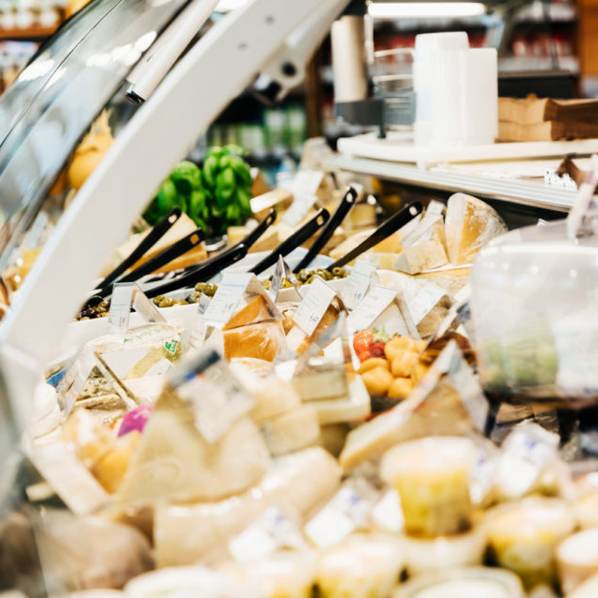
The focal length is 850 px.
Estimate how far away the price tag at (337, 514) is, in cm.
91.7
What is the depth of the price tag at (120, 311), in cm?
184.2
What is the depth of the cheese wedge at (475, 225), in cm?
188.8
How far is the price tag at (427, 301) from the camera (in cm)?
160.1
